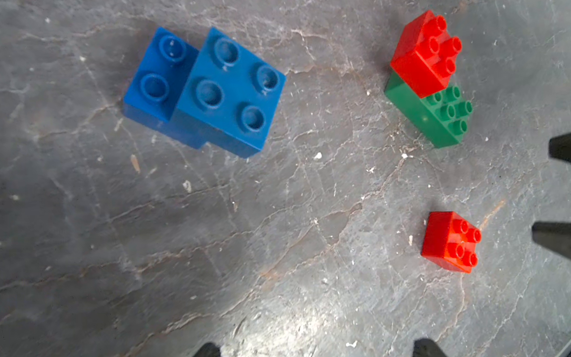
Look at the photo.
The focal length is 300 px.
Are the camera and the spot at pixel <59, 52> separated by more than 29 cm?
No
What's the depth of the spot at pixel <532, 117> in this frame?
~30.0 cm
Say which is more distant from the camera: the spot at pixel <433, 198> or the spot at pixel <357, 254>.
The spot at pixel <433, 198>
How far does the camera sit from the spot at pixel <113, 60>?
~13.1 cm
